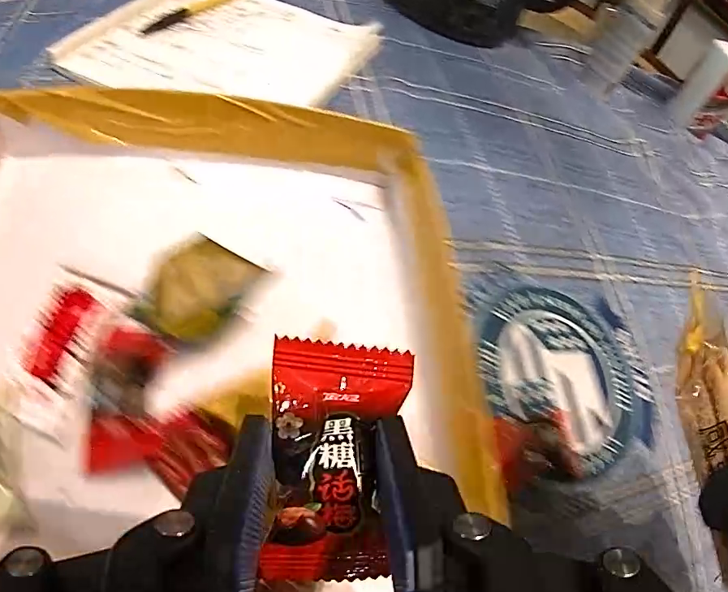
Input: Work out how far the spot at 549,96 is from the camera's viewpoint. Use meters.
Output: 0.435 meters
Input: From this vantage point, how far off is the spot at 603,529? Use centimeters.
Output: 21.5 centimeters
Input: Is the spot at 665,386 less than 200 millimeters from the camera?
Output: no
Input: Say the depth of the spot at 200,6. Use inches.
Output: 12.6 inches
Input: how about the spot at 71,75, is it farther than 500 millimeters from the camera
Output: no
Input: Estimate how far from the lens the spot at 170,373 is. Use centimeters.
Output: 18.6 centimeters
